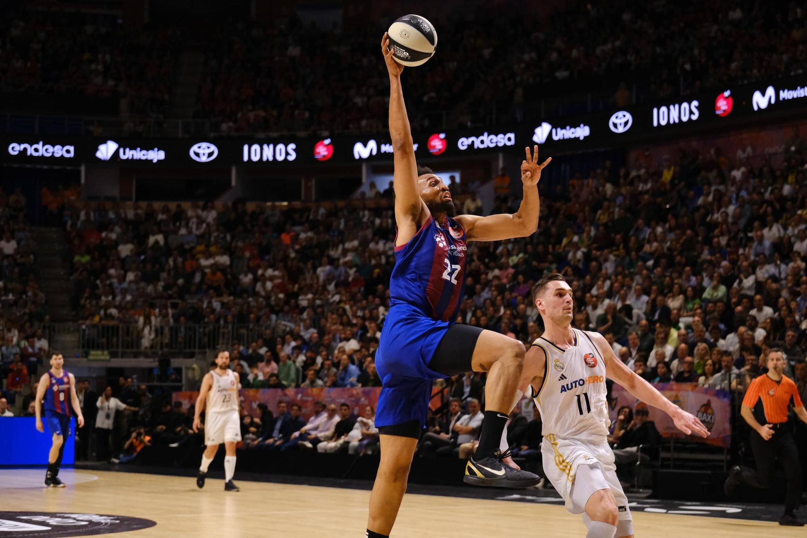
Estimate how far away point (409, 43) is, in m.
5.484
